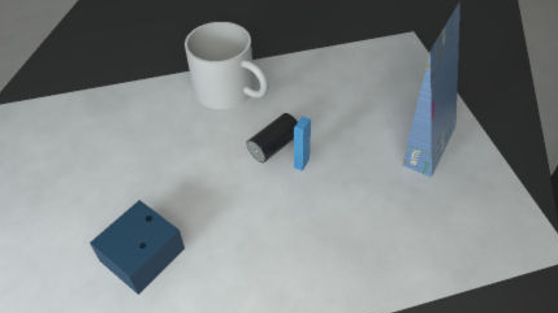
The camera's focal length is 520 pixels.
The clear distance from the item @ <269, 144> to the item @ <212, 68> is 35 millimeters.
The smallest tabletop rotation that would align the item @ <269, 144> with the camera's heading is 46 degrees.
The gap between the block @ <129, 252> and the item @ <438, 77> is 267 millimeters.
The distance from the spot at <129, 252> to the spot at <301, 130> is 211 millimeters.
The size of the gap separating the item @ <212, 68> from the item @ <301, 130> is 85 millimeters.
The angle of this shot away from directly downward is 39 degrees.
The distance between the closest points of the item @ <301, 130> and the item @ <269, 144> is 19 millimeters.
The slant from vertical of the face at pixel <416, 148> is 0 degrees.
